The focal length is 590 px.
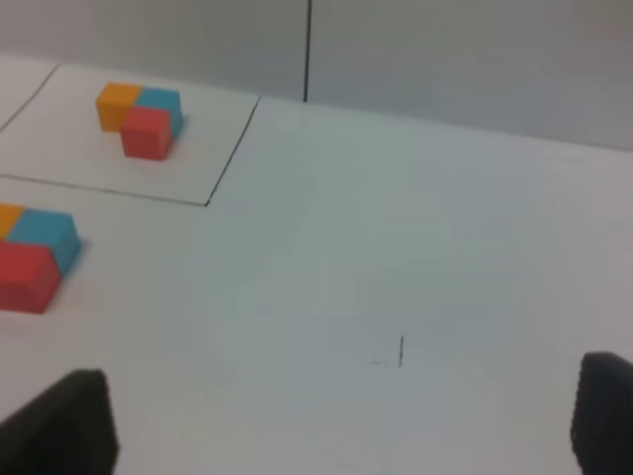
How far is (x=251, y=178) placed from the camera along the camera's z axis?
626mm

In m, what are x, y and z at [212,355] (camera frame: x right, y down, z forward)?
(-0.078, 0.088, 0.458)

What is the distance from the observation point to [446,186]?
0.64 m

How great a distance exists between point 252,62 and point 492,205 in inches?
12.88

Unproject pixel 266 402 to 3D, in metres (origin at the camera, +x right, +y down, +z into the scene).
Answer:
(-0.034, 0.116, 0.431)

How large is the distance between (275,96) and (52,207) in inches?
11.87

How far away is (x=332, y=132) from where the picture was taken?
0.70 meters

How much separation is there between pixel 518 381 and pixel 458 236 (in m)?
0.17

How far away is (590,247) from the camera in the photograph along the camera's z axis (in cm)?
57.7

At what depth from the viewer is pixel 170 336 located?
0.47 meters

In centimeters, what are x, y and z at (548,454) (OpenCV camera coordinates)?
(16.1, 14.6, 41.4)

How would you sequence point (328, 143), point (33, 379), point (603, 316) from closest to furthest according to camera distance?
point (33, 379) < point (603, 316) < point (328, 143)

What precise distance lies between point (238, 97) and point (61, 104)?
207mm

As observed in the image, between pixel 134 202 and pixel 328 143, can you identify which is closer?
pixel 134 202

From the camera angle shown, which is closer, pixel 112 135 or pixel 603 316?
pixel 603 316

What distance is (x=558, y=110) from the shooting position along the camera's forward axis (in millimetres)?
693

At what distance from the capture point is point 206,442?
406mm

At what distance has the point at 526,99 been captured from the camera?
691mm

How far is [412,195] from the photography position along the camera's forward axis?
621 mm

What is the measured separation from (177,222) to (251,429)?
23.3 centimetres

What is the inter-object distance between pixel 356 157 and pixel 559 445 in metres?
0.36

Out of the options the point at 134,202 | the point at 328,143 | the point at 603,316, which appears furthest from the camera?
the point at 328,143

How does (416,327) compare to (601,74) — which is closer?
(416,327)
